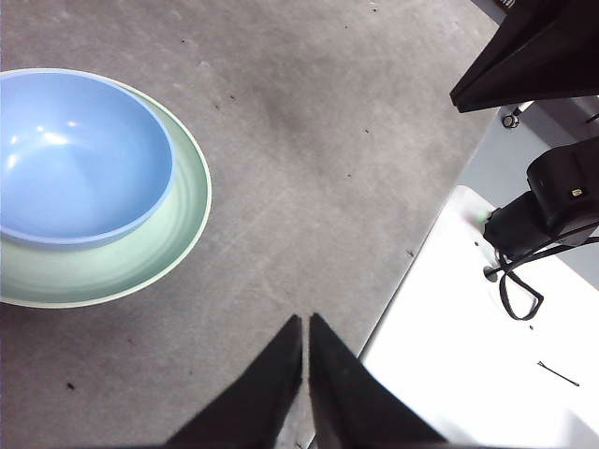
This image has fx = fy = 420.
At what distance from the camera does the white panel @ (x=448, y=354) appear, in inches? 15.8 inches
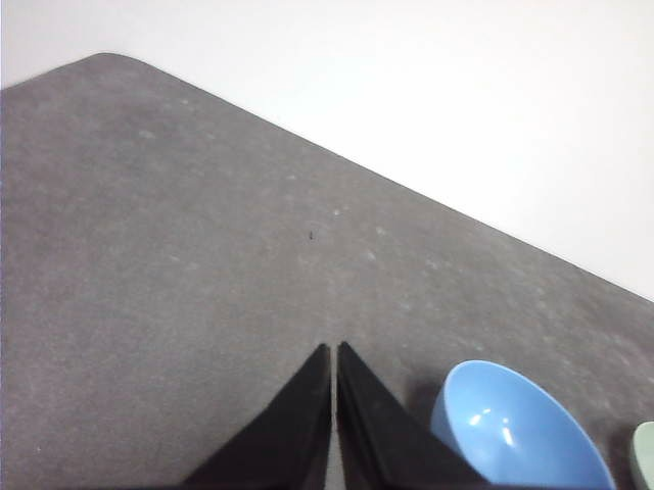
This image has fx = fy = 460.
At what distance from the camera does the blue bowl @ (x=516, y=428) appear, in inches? 14.7 inches
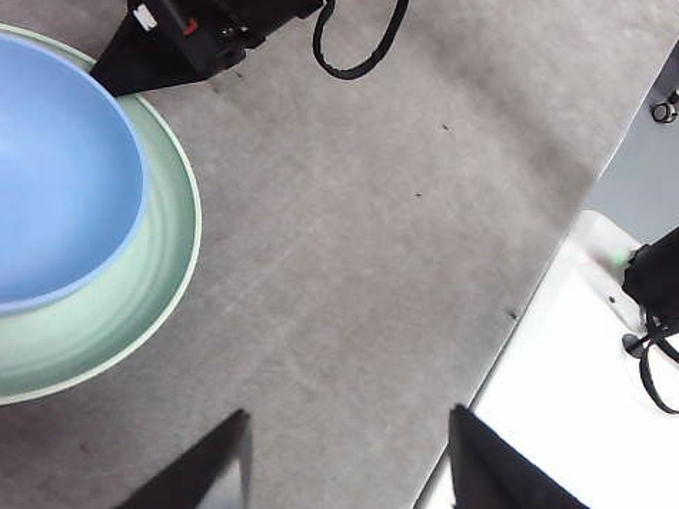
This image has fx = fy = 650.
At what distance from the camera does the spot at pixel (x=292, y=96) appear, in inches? 18.0 inches
